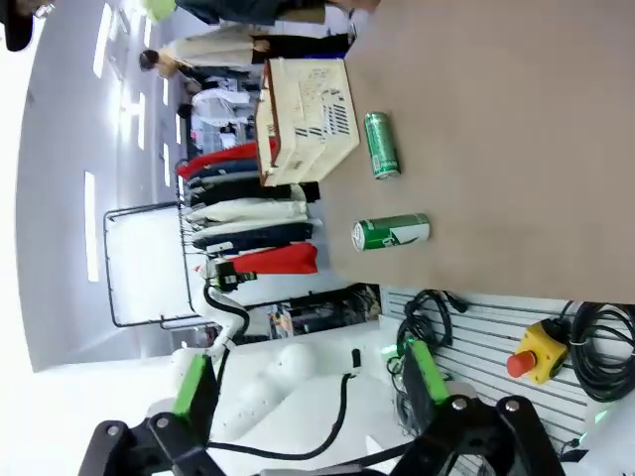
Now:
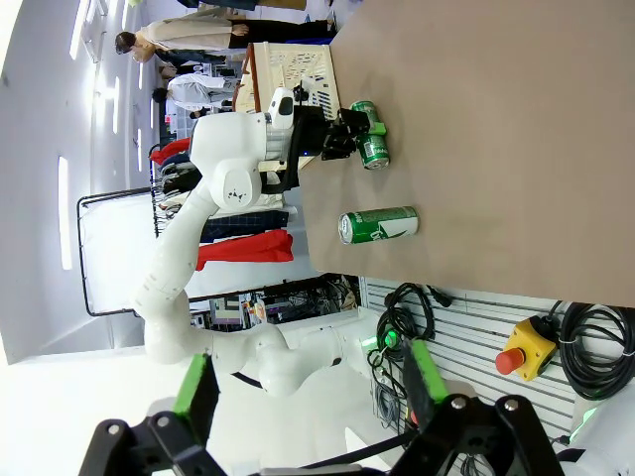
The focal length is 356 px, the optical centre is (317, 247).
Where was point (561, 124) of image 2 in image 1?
[557, 125]
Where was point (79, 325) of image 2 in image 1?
[106, 336]
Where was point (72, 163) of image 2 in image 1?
[99, 178]
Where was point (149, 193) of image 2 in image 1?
[175, 207]
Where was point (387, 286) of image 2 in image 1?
[406, 294]
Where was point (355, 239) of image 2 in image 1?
[367, 246]
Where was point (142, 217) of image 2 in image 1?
[168, 230]
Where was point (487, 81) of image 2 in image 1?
[487, 88]
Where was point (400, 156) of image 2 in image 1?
[409, 165]
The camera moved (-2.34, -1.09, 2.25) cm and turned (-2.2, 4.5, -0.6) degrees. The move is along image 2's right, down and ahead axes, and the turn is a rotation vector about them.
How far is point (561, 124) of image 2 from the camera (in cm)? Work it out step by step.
Match in image 1: (557, 125)
Lens distortion: too large to triangulate
Estimated depth ~ 30.6 cm
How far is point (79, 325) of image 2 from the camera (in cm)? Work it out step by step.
Match in image 1: (106, 336)
Lens distortion: too large to triangulate
Estimated depth ~ 286.8 cm
